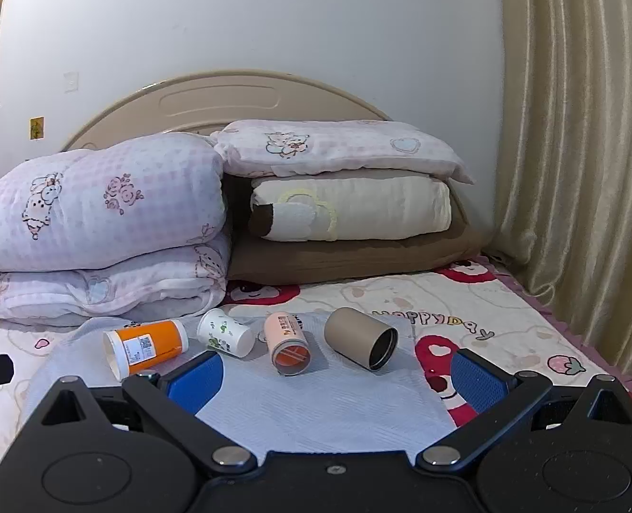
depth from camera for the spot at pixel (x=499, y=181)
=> Close to 132.2 cm.
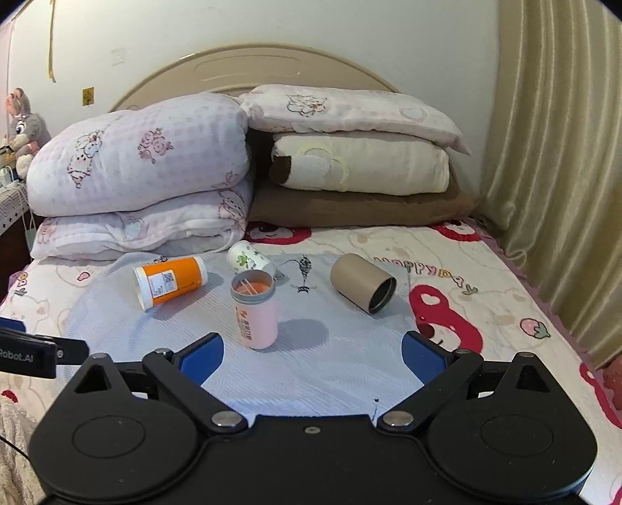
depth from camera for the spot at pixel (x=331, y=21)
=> Close to 81.8 cm.
